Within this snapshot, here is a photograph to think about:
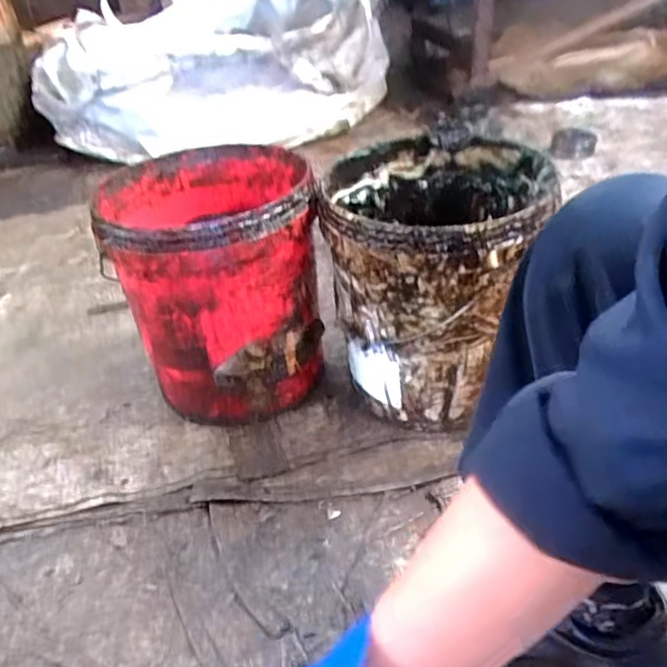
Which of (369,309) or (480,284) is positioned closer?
(480,284)

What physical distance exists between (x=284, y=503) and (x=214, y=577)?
126 millimetres

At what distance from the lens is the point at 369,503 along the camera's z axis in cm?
77.7

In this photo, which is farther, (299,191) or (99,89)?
(99,89)

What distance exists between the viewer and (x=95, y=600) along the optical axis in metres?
0.705

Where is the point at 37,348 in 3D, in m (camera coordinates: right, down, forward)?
(-0.546, 0.028, 1.120)

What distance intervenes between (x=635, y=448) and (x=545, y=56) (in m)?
1.872

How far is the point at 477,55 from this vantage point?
68.85 inches

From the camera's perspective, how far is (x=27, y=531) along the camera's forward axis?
781 mm

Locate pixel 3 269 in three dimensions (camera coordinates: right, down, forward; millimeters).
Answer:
(-771, -150, 1419)

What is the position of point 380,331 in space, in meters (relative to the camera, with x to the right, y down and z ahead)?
(0.060, -0.003, 0.785)

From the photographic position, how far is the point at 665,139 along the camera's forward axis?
150.6 cm

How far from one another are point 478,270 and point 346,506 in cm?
33.9

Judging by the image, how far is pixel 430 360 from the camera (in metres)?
0.782

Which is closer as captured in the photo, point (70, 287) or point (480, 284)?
point (480, 284)

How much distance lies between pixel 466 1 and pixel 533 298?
73.07 inches

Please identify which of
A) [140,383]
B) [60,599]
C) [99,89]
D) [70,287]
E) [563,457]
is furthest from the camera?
[99,89]

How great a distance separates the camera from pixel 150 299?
79.1 centimetres

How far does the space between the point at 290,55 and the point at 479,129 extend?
56.4 cm

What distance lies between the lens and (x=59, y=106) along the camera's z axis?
1.879 meters

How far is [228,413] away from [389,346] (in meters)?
0.263

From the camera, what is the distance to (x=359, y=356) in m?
0.856

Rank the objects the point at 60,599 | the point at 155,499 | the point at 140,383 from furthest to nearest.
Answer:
1. the point at 140,383
2. the point at 155,499
3. the point at 60,599
